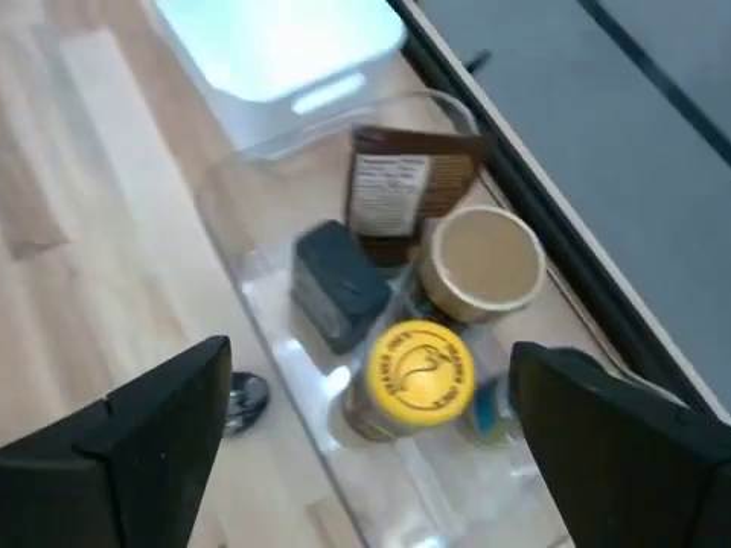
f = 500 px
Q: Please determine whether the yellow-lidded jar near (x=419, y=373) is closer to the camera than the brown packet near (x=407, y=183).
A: yes
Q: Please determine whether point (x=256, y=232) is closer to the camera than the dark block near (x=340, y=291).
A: no
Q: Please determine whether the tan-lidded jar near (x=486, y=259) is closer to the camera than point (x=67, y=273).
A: yes
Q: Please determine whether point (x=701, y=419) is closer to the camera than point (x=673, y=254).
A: yes
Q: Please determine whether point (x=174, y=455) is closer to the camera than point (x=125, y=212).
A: yes
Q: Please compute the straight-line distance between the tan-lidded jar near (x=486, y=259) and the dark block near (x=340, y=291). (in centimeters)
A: 8 centimetres
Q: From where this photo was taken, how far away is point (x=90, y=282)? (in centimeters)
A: 33 centimetres
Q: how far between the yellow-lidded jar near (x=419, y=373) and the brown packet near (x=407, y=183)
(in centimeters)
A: 12 centimetres
